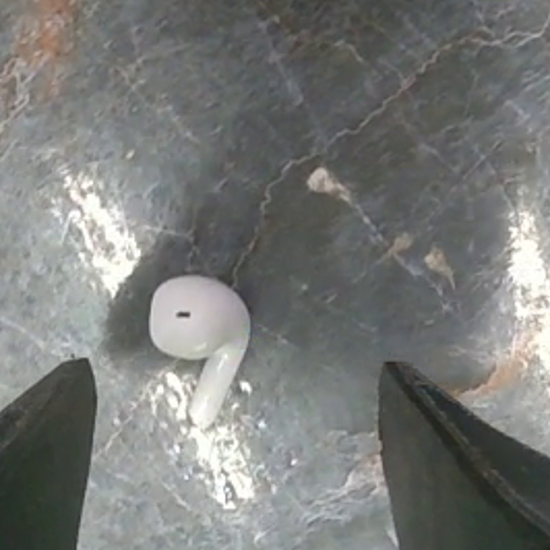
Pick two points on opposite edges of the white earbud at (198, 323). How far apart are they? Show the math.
Actual span ≈ 2.4 cm
Edges: (175, 277), (231, 386)
Span in the image = √((231 - 175)² + (386 - 277)²) = 123 px
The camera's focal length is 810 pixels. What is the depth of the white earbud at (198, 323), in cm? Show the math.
Depth = focal length × actual span / span in the image = 810 × 2.4 / 123 = 15.8 cm
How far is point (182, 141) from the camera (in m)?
0.145
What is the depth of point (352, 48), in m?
0.135
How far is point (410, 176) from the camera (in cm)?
14.1
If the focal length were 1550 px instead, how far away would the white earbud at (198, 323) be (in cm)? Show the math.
Depth = focal length × actual span / span in the image = 1550 × 2.4 / 123 = 30.2 cm
